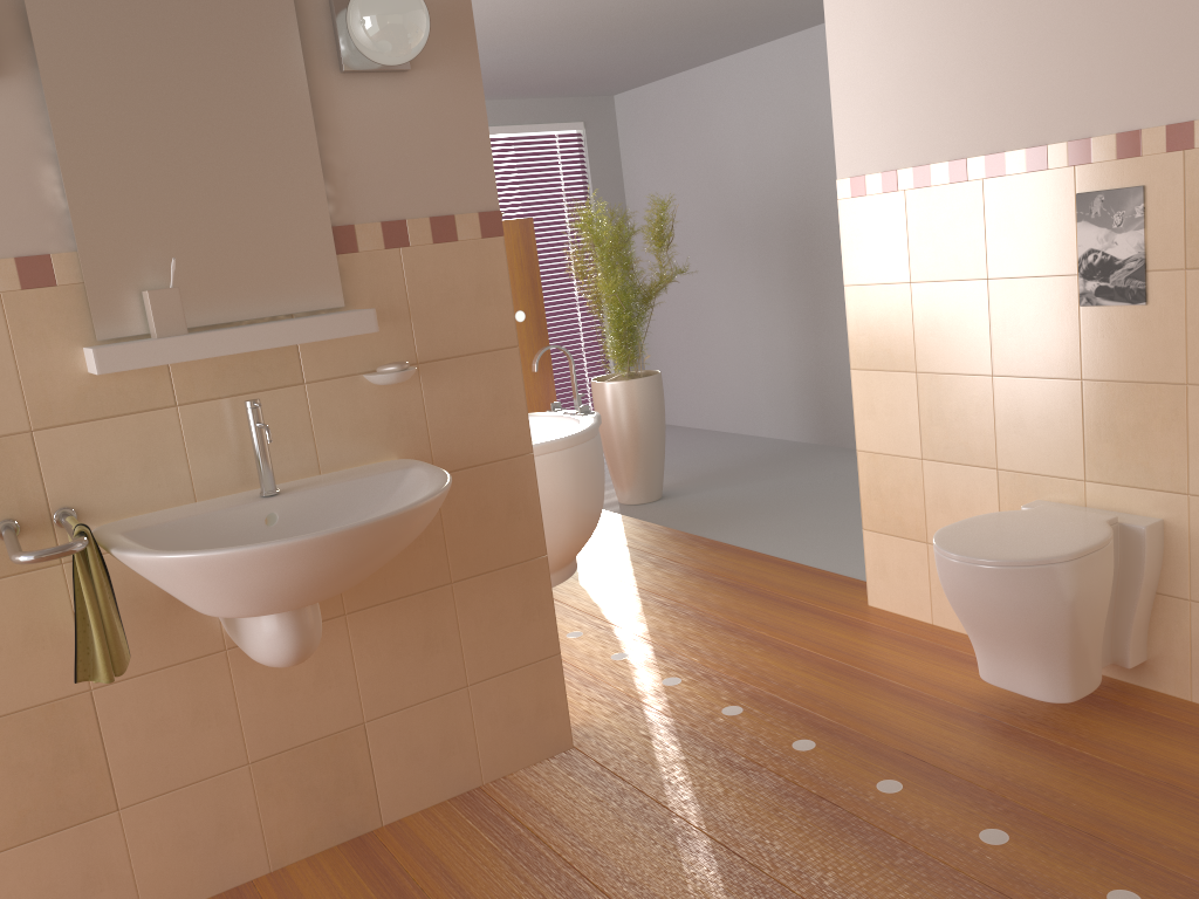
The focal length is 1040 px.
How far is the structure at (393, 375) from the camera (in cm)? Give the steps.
Edges: (362, 377), (416, 370)
Physical size ≈ 12.2 cm
Size in pixels = sqrt((416 - 362)^2 + (377 - 370)^2) = 54 px
Depth = focal length * physical size / size in pixels = 1040 * 12.2 / 54 = 235.0 cm
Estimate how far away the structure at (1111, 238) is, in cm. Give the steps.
Edges: (1109, 189), (1112, 305)
Physical size ≈ 28.0 cm
Size in pixels = sqrt((1112 - 1109)^2 + (305 - 189)^2) = 116 px
Depth = focal length * physical size / size in pixels = 1040 * 28.0 / 116 = 251.0 cm
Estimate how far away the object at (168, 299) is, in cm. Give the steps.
Edges: (171, 259), (183, 335)
Physical size ≈ 14.9 cm
Size in pixels = sqrt((183 - 171)^2 + (335 - 259)^2) = 77 px
Depth = focal length * physical size / size in pixels = 1040 * 14.9 / 77 = 201.2 cm
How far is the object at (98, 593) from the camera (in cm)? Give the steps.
Edges: (86, 524), (89, 682)
Physical size ≈ 29.3 cm
Size in pixels = sqrt((89 - 86)^2 + (682 - 524)^2) = 158 px
Depth = focal length * physical size / size in pixels = 1040 * 29.3 / 158 = 192.9 cm
